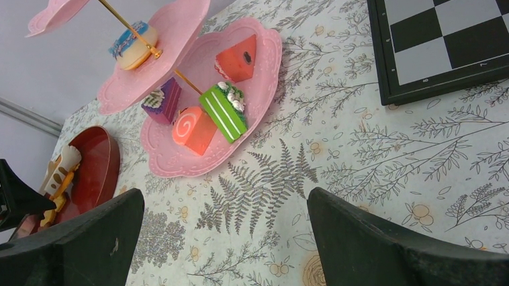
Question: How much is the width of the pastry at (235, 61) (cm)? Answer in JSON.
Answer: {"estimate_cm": 6}

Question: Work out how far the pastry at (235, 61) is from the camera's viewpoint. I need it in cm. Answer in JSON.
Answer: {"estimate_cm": 38}

